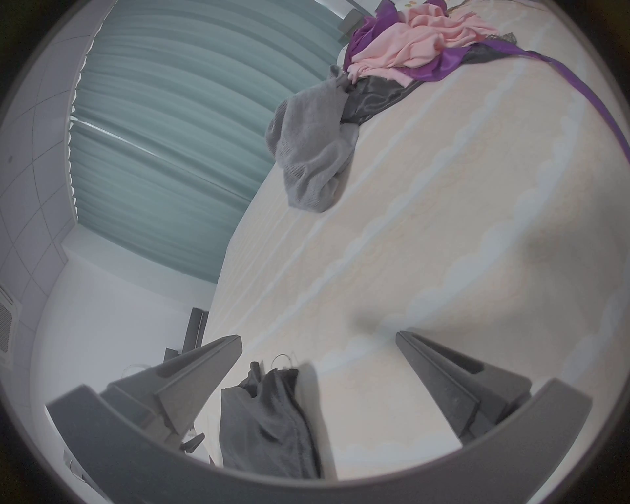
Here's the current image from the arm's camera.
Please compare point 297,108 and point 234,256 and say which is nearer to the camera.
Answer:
point 297,108
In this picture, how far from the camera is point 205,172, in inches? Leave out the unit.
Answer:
49.6
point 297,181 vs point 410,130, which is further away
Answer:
point 297,181
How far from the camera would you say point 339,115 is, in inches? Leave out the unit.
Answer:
9.0
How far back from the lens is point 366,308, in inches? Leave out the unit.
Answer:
4.8
